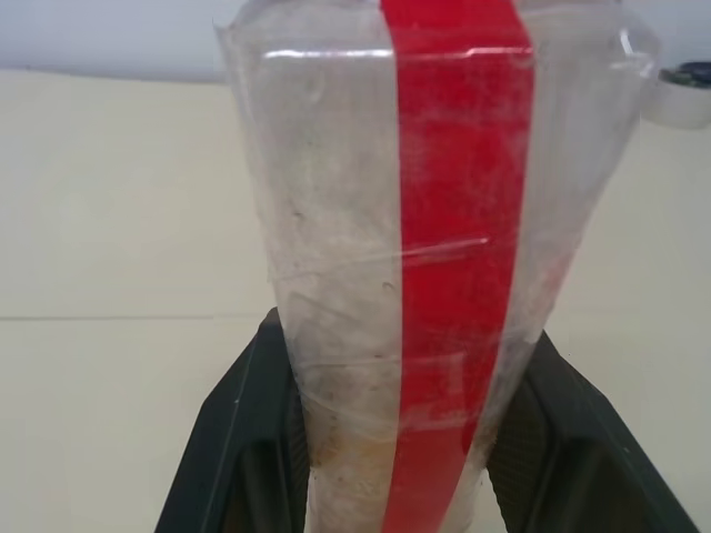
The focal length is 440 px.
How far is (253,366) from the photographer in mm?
64

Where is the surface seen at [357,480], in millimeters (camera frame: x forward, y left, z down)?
(69, 0, 34)

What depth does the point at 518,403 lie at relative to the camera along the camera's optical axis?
0.062 m

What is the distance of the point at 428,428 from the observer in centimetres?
6.2

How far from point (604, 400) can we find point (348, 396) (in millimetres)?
37

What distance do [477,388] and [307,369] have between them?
0.024m

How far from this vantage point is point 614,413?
6.3 centimetres

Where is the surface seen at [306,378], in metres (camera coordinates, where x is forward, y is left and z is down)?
(0.065, 0.007, 0.016)

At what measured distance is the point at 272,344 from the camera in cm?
6.8

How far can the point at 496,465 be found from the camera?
0.224 ft

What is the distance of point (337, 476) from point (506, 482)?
2.6cm

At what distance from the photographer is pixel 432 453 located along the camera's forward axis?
0.213 feet

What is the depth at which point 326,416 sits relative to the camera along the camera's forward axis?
0.065m

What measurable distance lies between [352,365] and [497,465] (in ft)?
0.097

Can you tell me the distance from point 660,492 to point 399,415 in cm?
3.5

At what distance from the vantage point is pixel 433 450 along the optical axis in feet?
0.212

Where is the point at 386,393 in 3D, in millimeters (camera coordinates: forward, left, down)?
(60, -4, 17)
